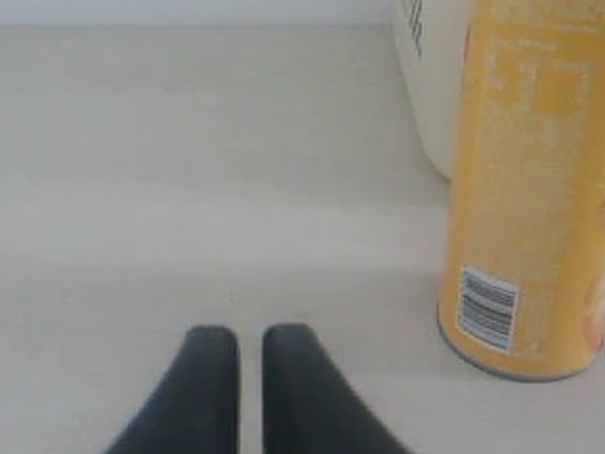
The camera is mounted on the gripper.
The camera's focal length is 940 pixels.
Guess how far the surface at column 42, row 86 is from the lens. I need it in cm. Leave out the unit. 59.1
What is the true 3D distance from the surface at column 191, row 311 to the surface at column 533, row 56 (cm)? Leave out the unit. 18.5
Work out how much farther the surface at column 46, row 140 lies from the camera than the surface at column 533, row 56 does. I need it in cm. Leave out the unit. 23.0
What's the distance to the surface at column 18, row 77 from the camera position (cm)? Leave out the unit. 60.4
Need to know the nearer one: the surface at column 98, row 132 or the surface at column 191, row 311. surface at column 191, row 311
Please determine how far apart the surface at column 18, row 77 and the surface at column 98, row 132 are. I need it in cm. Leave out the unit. 10.2
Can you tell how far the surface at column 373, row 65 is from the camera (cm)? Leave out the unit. 61.5
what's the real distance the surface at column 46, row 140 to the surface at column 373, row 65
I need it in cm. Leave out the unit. 21.7
